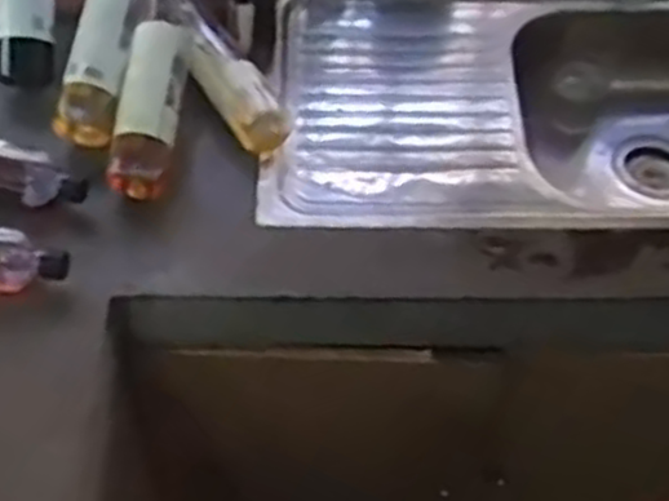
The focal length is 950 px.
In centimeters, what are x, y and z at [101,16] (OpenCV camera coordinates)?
(-28.0, -28.1, 114.7)

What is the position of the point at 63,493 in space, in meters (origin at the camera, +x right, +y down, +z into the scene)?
(-0.239, 0.216, 0.830)

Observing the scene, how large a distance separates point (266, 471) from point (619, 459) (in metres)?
0.48

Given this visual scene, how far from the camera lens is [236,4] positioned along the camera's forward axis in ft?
3.74

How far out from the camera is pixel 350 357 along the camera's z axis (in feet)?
3.45

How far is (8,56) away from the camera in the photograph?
1.08m

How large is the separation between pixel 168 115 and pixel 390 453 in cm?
52.9

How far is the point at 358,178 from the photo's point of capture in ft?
3.67

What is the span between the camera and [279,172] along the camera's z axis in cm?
109.5

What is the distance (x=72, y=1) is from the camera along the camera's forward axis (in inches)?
45.62

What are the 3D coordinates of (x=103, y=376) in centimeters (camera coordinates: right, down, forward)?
(-23.1, 12.7, 94.5)

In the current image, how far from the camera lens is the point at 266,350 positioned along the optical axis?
1.04 m

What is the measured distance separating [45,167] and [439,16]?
568mm

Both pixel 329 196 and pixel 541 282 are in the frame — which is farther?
pixel 329 196

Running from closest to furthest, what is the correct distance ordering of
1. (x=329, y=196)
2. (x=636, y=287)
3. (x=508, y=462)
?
1. (x=636, y=287)
2. (x=329, y=196)
3. (x=508, y=462)

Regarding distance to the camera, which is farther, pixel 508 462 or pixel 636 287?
pixel 508 462

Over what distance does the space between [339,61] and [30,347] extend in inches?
22.26

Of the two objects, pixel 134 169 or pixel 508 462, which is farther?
pixel 508 462

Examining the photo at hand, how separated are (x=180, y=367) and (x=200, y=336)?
0.314 ft

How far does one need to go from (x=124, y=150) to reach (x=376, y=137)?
314 millimetres

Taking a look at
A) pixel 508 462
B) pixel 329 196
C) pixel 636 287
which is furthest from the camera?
pixel 508 462

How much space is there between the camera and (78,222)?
1019mm

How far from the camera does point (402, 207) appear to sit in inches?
42.72
